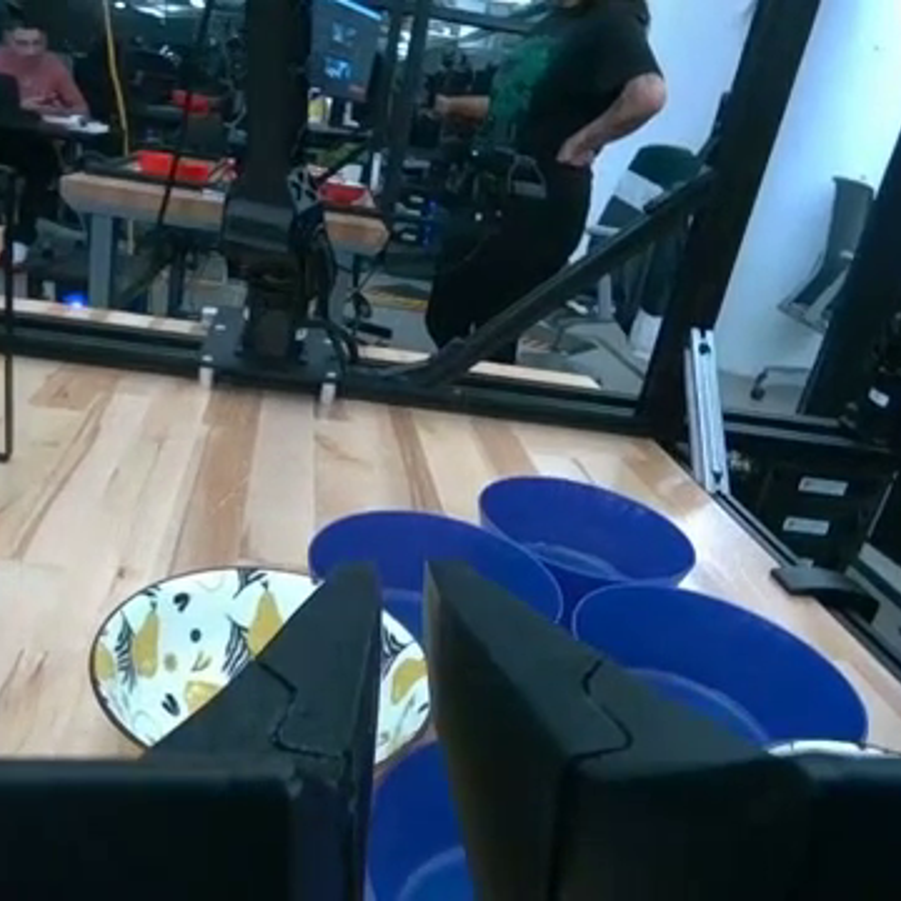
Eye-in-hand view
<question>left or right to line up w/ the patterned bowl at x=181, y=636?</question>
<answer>Left.</answer>
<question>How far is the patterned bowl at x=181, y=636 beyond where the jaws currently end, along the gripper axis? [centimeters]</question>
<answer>18.3 centimeters.</answer>
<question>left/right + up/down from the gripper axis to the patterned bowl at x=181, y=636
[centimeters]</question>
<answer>7.2 centimeters left; 12.1 centimeters down.</answer>
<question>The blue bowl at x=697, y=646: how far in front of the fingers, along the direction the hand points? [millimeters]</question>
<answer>256 millimeters.</answer>
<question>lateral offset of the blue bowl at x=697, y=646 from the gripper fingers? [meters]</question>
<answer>0.173 meters right.</answer>
